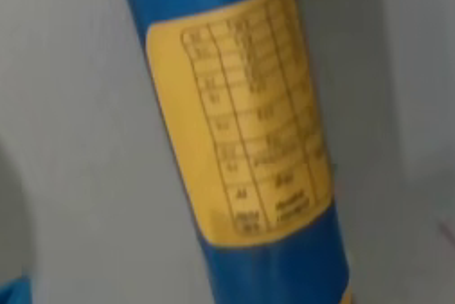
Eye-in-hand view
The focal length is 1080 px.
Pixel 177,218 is 0.0 cm above the table.
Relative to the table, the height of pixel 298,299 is 3.1 cm.
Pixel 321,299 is 2.9 cm above the table.
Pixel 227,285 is 2.8 cm above the table.
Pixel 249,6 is 3.3 cm above the table.
